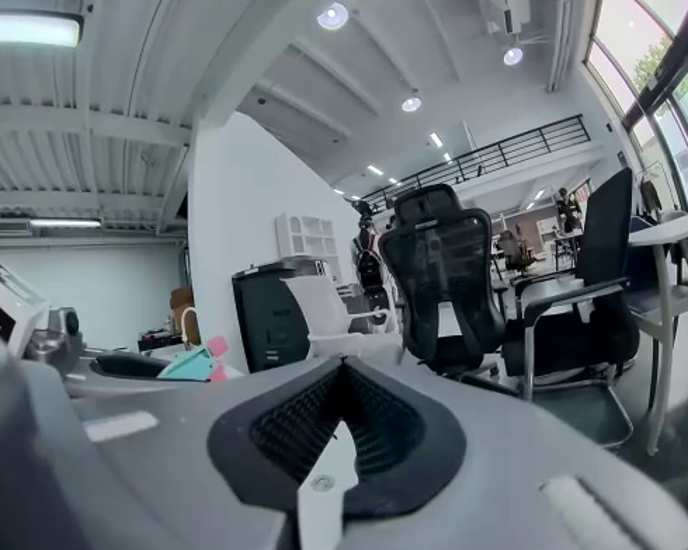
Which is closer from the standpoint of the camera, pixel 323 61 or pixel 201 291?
pixel 201 291

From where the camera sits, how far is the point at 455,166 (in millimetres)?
4652

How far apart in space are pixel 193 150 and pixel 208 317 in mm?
1326

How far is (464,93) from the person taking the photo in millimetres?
3716

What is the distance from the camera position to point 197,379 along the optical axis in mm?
132

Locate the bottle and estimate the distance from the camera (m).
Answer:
(191, 362), 0.137 m

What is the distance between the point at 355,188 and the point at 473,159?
3.928 meters

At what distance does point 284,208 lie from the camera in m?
3.039

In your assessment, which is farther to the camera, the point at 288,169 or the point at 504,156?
the point at 504,156

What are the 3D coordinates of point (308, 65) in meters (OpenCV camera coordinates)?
(-0.828, -4.758, 3.485)

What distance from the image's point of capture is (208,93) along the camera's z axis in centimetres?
119.9

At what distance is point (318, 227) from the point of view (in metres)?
3.304

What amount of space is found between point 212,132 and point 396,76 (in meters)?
5.045

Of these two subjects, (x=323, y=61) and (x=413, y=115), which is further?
(x=413, y=115)

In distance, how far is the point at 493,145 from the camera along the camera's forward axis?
385.4 centimetres

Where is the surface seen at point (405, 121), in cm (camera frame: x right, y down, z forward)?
(170.2, -420.5, 485.4)

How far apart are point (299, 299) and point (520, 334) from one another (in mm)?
1045

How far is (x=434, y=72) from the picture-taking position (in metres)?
3.505
